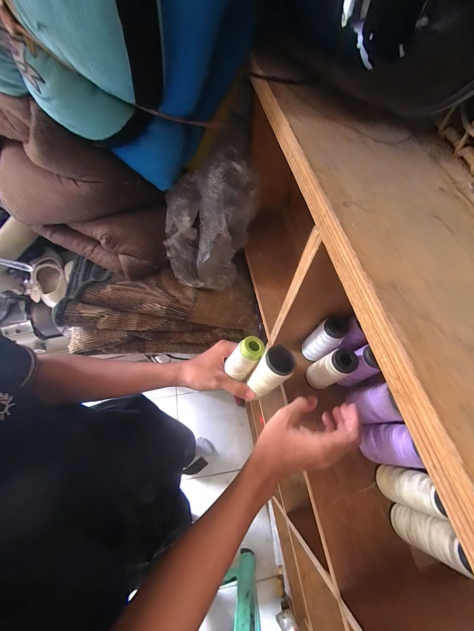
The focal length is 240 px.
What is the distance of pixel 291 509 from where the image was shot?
0.57 m

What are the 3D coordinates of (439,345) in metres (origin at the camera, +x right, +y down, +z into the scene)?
(0.108, 0.016, 0.128)

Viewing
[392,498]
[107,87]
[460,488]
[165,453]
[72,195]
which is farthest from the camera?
[165,453]

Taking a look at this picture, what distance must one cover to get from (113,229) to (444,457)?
48.1 centimetres

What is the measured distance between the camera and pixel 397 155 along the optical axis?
197 millimetres

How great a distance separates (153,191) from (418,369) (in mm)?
421

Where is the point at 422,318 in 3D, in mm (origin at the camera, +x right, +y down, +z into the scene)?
(104, 2, 134)

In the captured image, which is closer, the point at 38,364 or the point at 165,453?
the point at 38,364

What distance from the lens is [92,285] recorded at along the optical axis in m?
0.42

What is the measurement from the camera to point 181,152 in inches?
14.48

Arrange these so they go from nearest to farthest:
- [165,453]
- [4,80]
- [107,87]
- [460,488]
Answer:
[460,488] → [107,87] → [4,80] → [165,453]

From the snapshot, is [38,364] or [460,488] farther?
[38,364]

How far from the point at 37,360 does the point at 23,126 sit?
310 mm

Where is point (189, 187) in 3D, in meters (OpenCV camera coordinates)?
(-0.083, -0.226, 0.423)

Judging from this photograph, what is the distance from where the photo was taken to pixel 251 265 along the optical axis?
512 millimetres

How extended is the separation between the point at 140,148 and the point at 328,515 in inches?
21.72

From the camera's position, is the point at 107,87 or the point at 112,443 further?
the point at 112,443

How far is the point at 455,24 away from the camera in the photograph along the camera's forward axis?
0.450 feet

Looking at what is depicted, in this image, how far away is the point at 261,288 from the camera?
0.48 m

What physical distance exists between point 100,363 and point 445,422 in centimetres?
39.8

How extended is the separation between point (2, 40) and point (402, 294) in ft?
1.39

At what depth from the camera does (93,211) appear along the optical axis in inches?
15.41

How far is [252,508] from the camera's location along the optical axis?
28.1 cm
